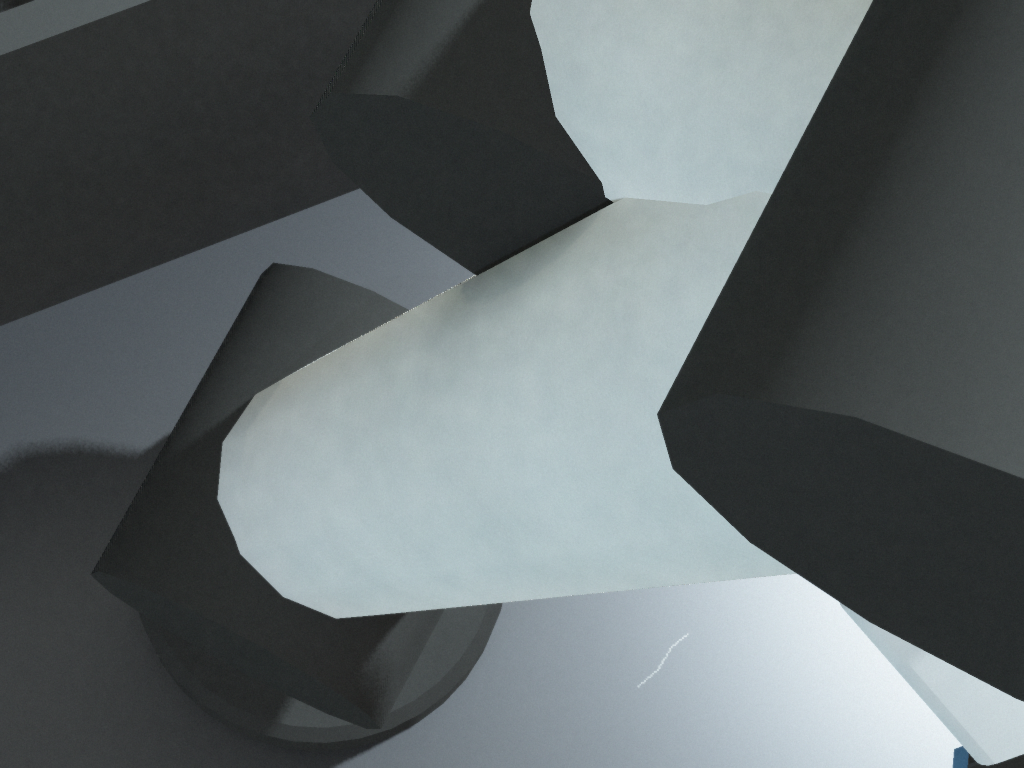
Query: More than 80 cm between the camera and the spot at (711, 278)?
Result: no
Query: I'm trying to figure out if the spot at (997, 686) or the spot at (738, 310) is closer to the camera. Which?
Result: spot at (738, 310)
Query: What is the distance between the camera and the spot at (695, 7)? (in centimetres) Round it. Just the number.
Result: 36
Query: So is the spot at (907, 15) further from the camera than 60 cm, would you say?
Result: no
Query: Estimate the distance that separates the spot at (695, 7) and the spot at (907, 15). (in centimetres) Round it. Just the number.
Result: 9
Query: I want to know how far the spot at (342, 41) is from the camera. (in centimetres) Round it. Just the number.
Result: 72
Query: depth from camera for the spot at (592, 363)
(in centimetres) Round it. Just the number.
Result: 39
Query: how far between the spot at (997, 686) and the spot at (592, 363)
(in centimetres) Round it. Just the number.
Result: 9
